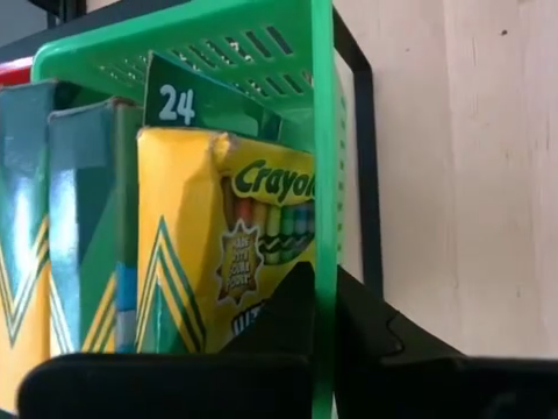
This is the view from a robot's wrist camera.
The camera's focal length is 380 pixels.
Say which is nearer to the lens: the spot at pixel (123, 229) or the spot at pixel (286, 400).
the spot at pixel (286, 400)

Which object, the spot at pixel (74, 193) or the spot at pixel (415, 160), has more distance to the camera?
the spot at pixel (415, 160)

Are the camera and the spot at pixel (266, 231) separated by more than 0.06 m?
yes

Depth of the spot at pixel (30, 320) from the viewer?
0.107 m

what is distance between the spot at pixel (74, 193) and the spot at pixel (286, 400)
0.085 m

